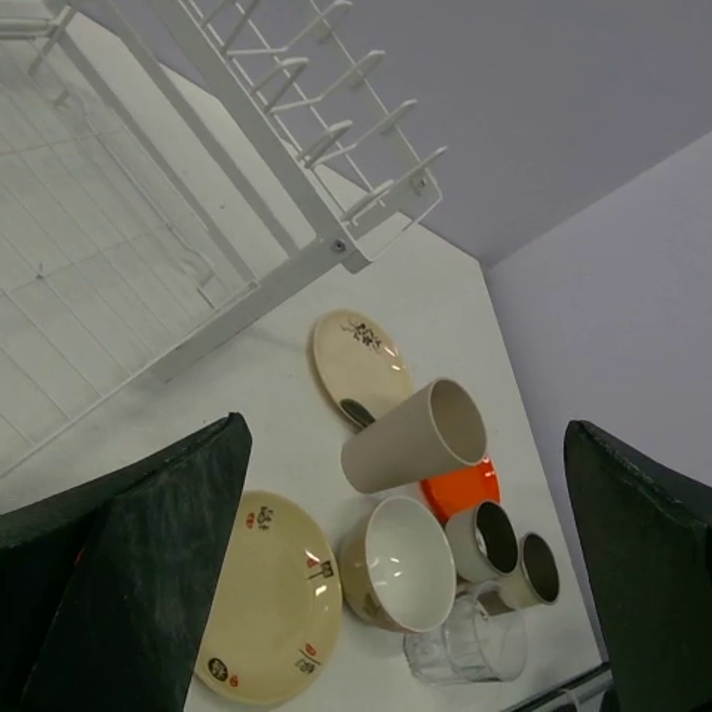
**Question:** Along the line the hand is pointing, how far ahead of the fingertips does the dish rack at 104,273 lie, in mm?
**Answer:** 261mm.

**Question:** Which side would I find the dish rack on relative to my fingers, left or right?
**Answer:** Left.

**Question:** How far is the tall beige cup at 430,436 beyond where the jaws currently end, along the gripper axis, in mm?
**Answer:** 193mm.

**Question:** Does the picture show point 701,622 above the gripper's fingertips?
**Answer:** No.

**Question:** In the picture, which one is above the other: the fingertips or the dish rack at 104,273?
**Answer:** The dish rack at 104,273.

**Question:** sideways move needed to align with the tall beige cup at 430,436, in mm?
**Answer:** Right: 7mm.

